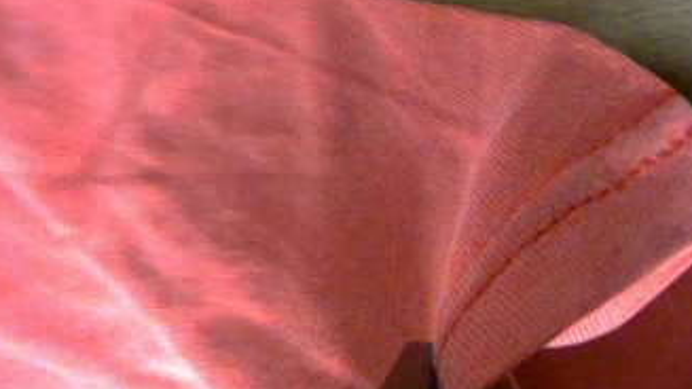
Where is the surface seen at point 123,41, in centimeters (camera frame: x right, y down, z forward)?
(-6.1, -4.4, 20.0)

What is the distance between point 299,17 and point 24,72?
0.09 metres

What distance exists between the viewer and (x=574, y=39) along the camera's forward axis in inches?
6.11

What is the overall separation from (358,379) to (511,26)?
4.53 inches

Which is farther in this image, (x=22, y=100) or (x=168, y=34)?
(x=22, y=100)

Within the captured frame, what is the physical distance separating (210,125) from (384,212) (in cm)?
5.6

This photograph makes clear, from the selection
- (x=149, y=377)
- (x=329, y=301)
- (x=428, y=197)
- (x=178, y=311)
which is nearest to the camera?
(x=428, y=197)

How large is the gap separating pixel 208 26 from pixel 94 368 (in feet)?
0.46

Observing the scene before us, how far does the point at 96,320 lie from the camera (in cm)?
25.4

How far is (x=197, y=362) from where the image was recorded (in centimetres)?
23.7

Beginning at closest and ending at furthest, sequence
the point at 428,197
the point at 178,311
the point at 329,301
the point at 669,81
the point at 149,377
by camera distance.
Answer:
1. the point at 669,81
2. the point at 428,197
3. the point at 329,301
4. the point at 178,311
5. the point at 149,377

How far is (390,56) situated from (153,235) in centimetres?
9.9

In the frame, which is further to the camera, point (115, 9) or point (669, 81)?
point (115, 9)

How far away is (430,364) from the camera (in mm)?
85

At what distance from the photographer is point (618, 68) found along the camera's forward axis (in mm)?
149

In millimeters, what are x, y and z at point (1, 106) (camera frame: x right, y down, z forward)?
(-104, -28, 224)

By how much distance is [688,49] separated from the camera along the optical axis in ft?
0.49

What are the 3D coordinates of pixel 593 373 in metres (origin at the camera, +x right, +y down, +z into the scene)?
(0.063, 0.046, 0.172)

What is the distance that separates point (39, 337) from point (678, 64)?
9.18 inches

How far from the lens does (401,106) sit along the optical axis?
0.585ft

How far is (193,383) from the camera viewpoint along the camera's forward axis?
24.7 cm

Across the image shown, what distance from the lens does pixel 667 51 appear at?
0.15 m

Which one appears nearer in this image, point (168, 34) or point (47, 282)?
point (168, 34)
